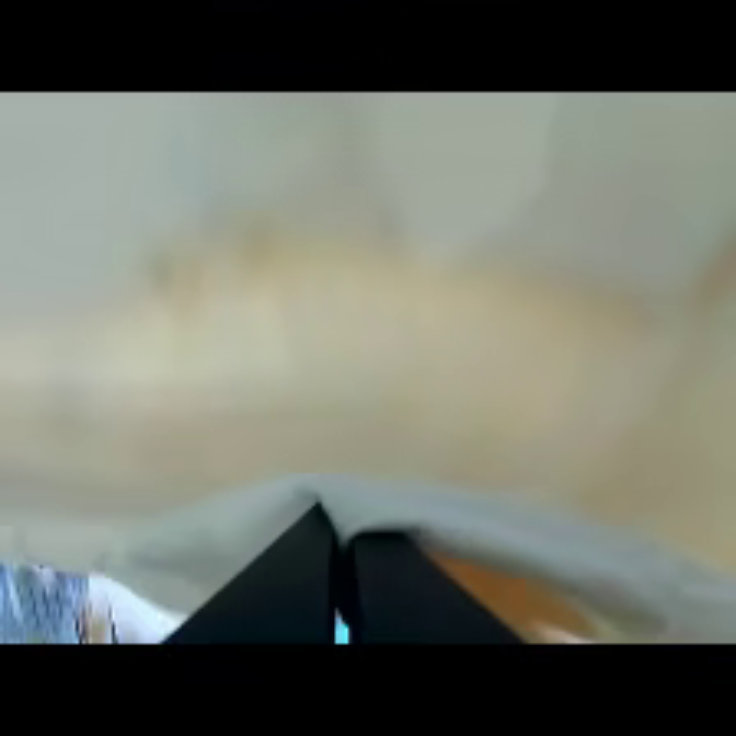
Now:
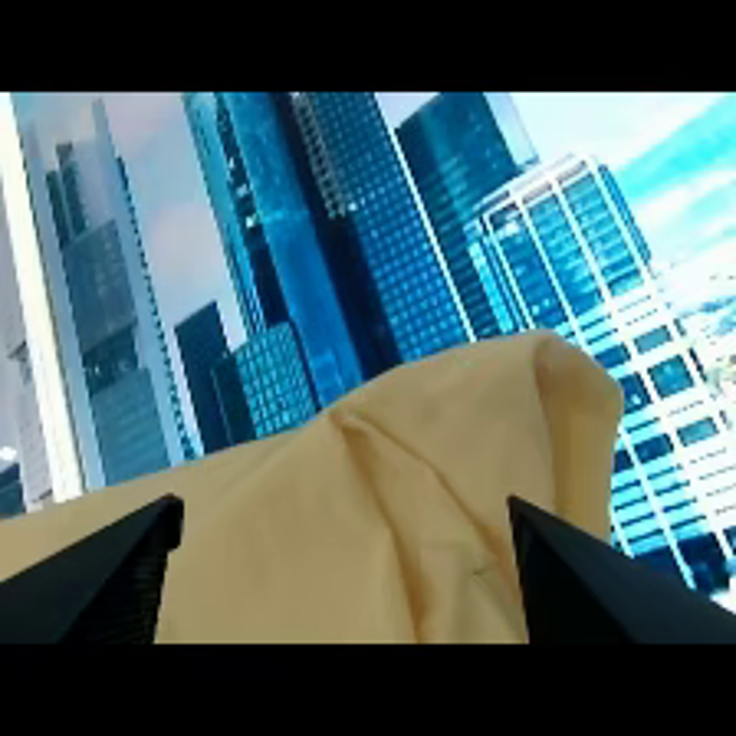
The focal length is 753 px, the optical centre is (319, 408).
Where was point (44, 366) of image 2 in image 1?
out of view
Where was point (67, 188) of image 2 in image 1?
out of view
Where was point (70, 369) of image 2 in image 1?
out of view
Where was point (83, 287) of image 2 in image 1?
out of view
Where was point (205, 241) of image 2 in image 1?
out of view
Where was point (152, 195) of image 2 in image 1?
out of view
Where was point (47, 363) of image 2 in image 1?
out of view
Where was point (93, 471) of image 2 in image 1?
out of view
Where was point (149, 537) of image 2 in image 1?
on the gripper
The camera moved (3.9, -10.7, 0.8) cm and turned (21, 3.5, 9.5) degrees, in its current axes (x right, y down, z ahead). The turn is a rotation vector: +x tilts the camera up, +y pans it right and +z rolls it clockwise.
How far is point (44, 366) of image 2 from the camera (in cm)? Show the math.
Match in image 1: out of view, so can't triangulate
Depth by eye ≈ 43.0 cm
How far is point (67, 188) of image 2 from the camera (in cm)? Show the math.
Match in image 1: out of view, so can't triangulate
Depth by eye ≈ 44.7 cm
